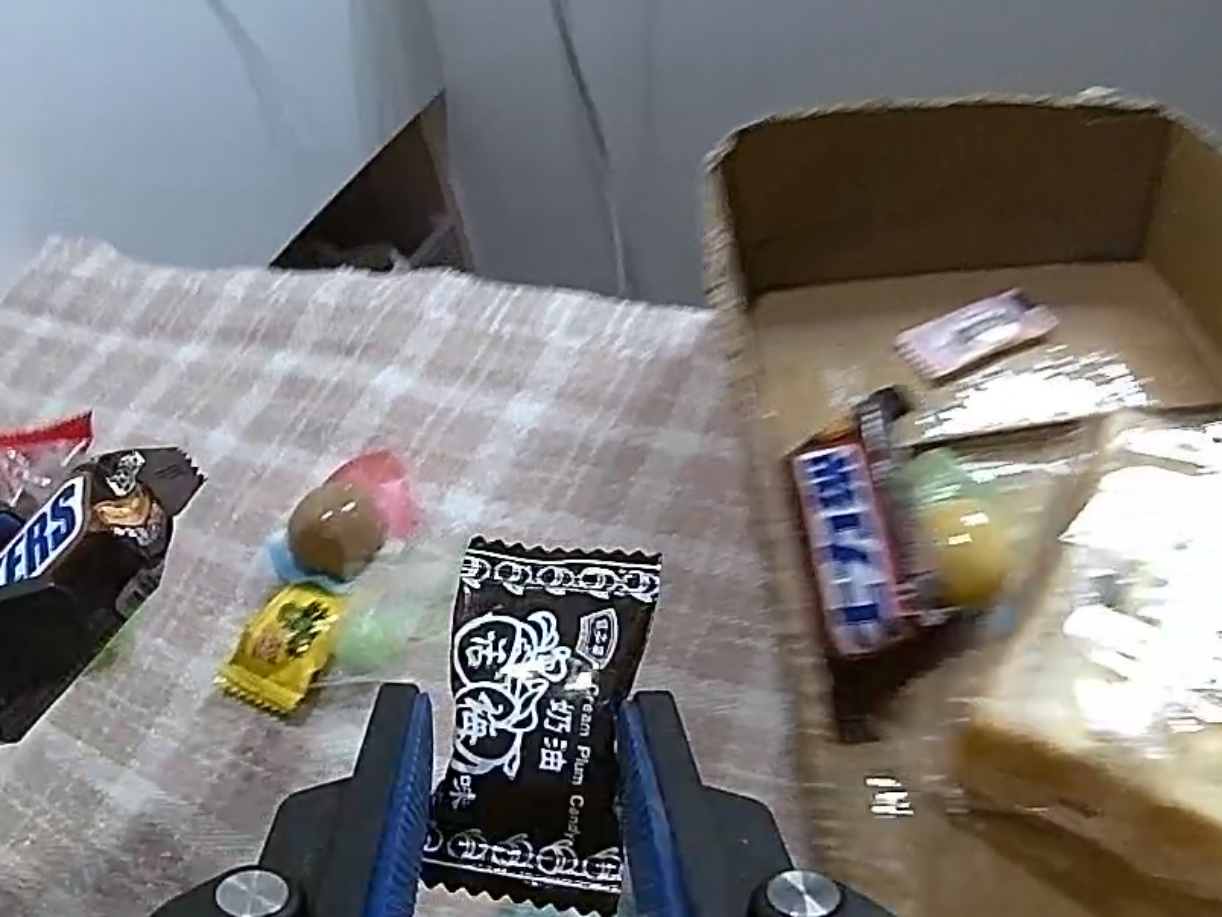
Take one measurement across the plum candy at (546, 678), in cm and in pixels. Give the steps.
True span ≈ 4.8 cm
Opposite edges: (519, 899), (563, 547)
Span in the image = √((563 - 519)² + (899 - 547)²) = 355 px
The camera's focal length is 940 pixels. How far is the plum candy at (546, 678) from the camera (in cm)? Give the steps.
Distance from the camera = focal length × true span / span in the image = 940 × 4.8 / 355 = 12.7 cm
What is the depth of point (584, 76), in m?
0.68
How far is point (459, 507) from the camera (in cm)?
26.5
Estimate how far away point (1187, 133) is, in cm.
22.6
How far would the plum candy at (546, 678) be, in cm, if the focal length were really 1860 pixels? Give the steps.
Distance from the camera = focal length × true span / span in the image = 1860 × 4.8 / 355 = 25.1 cm
